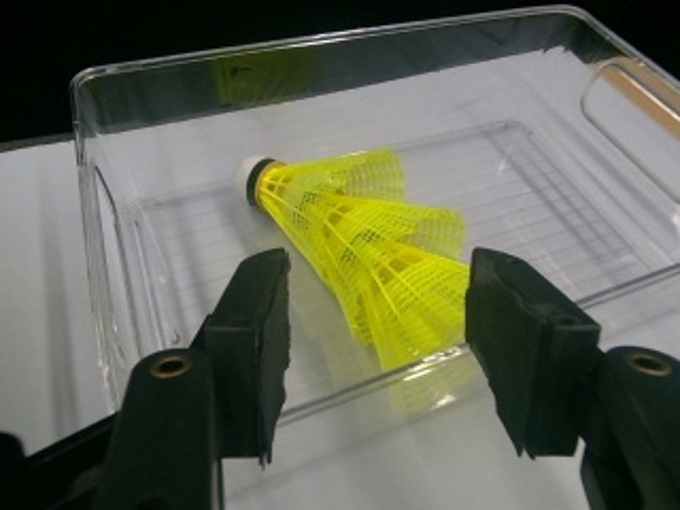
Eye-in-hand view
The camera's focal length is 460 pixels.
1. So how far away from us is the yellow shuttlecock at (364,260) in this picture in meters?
It's roughly 0.178 m from the lens.
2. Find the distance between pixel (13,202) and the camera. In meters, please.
Maybe 0.234 m.
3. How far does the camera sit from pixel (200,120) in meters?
That's 0.282 m.
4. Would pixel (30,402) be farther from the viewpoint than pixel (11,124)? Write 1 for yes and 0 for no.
0
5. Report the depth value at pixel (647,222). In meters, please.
Approximately 0.269 m.
